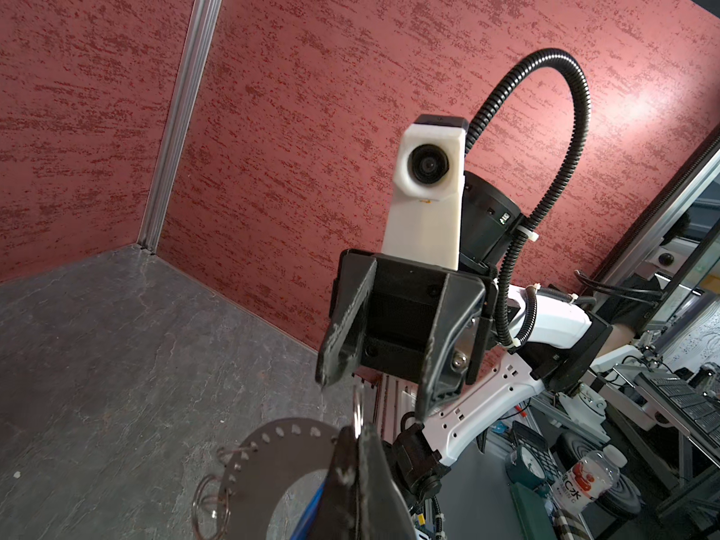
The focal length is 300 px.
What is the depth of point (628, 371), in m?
0.542
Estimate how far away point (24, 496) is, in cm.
33.7
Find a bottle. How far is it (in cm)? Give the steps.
Location: (592, 475)
Endpoints: (558, 506), (620, 451)
Size in the image = sqrt((620 - 558)^2 + (506 - 451)^2) = 83 px
True size: about 18.2 cm
Depth = focal length * true size / size in the image = 300 * 18.2 / 83 = 65.8 cm
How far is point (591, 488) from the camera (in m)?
0.682
